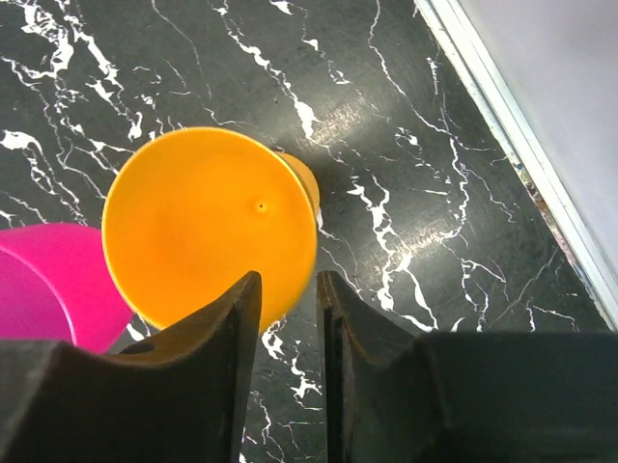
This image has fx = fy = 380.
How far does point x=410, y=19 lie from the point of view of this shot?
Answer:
27.6 centimeters
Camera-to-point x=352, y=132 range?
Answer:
29.4 centimeters
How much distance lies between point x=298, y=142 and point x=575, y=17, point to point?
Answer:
18.4 centimeters
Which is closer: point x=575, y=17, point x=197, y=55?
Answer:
point x=575, y=17
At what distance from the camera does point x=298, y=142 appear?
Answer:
29.8 centimeters
